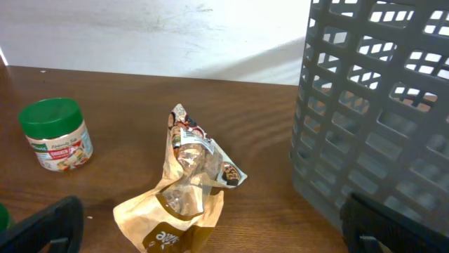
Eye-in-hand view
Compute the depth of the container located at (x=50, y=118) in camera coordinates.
~27.6 centimeters
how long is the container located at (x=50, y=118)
~9.9 centimeters
